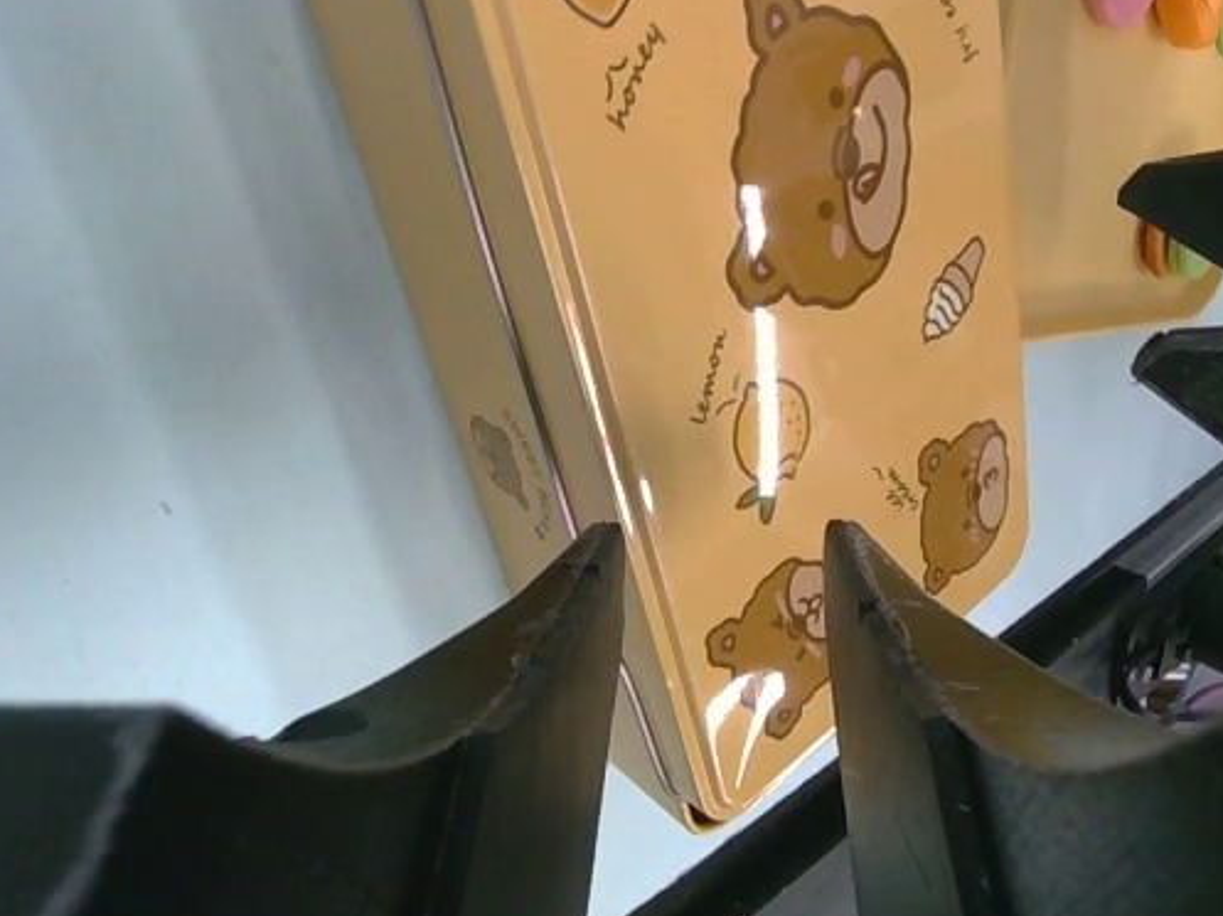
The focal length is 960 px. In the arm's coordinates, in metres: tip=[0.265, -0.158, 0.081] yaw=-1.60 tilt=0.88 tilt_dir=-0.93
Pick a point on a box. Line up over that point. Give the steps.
Box: pixel (670, 82)
Spot straight below the gripper: (657, 510)
Gap right in the picture ~ 0.007 m
Gap up in the picture ~ 0.067 m
Picture right, in the arm's axes = (cos(yaw), sin(yaw)) = (cos(-1.60), sin(-1.60)) = (-0.029, -1.000)
Picture up, in the arm's axes = (-sin(yaw), cos(yaw)) = (1.000, -0.029)
Move = gap right * picture right + gap up * picture up = 0.007 * (-0.029, -1.000) + 0.067 * (1.000, -0.029) = (0.067, -0.009) m
Goal = tip + move = (0.265, -0.158) + (0.067, -0.009) = (0.332, -0.167) m
Distance to move = sqrt(0.067**2 + (-0.009)**2) = 0.068 m
Lined up before moving (within 0.02 m)? 0.068 >= 0.02, so no
